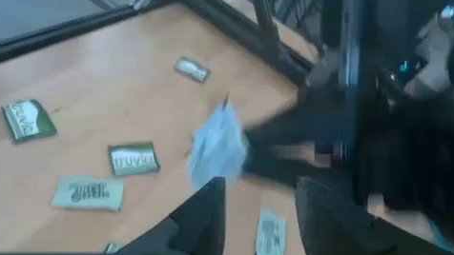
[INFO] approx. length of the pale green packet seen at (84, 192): 2.3 in
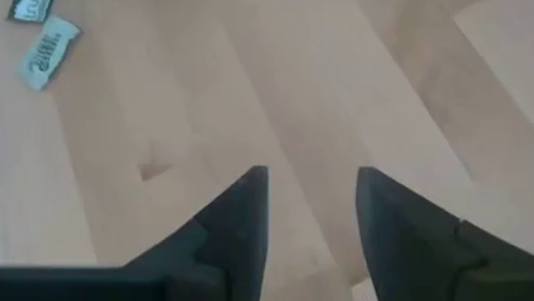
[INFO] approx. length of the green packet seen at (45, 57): 2.3 in
